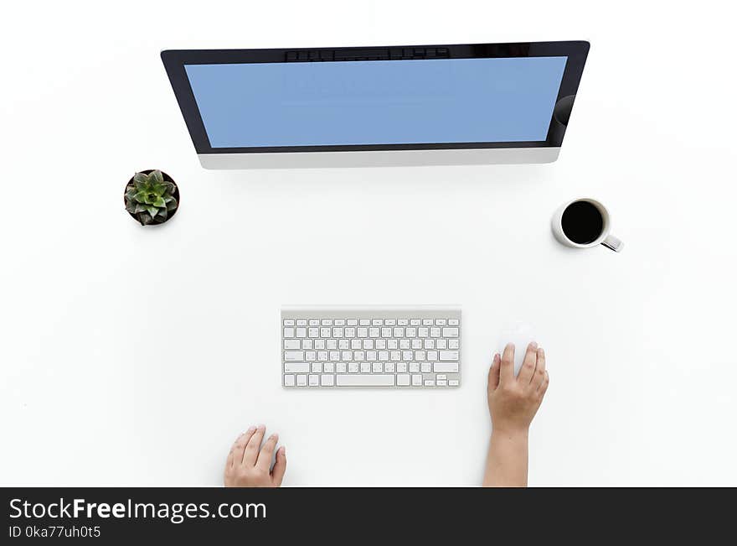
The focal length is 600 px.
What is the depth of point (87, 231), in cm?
96.5
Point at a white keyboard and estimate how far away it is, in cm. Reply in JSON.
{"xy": [371, 349], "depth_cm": 96.0}
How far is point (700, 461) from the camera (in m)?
0.97
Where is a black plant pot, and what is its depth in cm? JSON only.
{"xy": [174, 194], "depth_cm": 93.4}
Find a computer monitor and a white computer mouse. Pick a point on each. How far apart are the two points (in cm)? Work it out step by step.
Computer monitor: at (376, 105), depth ≈ 78.6 cm
White computer mouse: at (517, 339), depth ≈ 96.2 cm
Offset across the image ≈ 39.9 cm
Depth offset = 96.2 − 78.6 = 17.6 cm
Distance = √(offset across the image² + depth offset²) = √(39.9² + 17.6²) = 43.6 cm
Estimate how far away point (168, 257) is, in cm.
96.1
